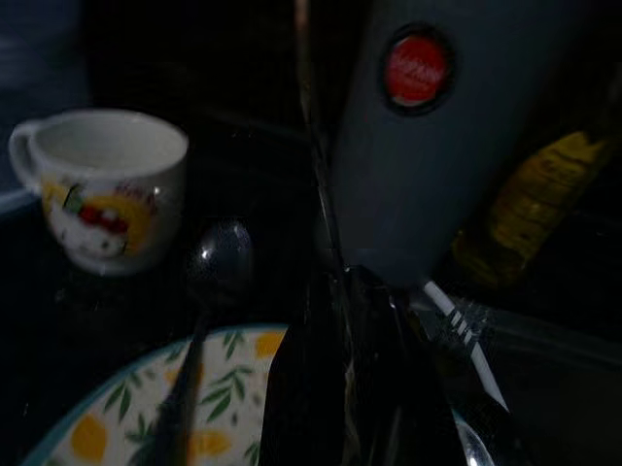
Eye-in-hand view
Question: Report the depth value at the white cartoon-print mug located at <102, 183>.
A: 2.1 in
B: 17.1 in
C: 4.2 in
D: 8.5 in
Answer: D: 8.5 in

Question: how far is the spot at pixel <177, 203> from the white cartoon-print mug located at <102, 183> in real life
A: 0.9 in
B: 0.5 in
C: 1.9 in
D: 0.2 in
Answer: C: 1.9 in

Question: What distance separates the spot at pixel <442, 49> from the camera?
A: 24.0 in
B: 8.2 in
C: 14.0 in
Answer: B: 8.2 in

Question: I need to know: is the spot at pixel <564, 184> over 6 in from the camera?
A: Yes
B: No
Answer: A: Yes

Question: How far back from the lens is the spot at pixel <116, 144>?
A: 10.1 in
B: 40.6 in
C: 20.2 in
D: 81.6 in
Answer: A: 10.1 in

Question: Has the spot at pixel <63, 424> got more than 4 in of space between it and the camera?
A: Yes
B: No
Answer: A: Yes

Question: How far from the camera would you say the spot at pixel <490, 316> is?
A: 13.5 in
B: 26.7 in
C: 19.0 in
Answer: A: 13.5 in

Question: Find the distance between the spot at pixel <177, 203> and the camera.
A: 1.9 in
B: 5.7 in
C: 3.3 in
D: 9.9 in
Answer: D: 9.9 in

